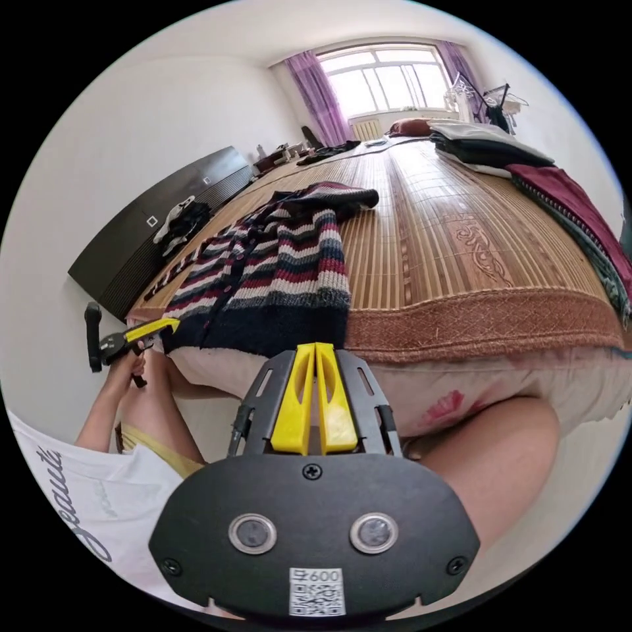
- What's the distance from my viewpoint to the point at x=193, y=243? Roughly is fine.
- 908 millimeters
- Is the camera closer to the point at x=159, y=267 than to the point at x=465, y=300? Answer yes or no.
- no
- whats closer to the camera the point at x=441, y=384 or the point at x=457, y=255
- the point at x=441, y=384
